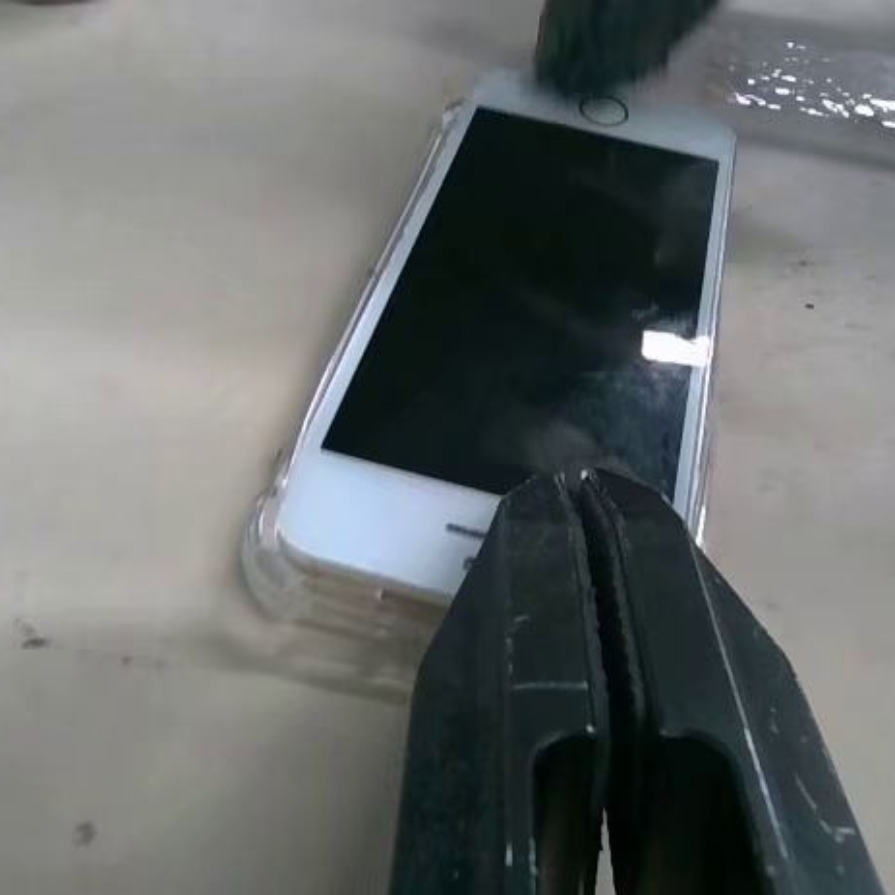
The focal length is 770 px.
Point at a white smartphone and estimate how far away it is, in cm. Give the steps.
Pixel: (532, 333)
Edges: (358, 311), (709, 384)
Span in pixels = √((709 − 358)² + (384 − 311)²) = 359 px
True span ≈ 5.9 cm
Depth = focal length × true span ÷ span in pixels = 770 × 5.9 ÷ 359 = 12.7 cm
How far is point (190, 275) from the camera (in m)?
0.138
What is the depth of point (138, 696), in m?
0.092
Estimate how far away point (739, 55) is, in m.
0.221
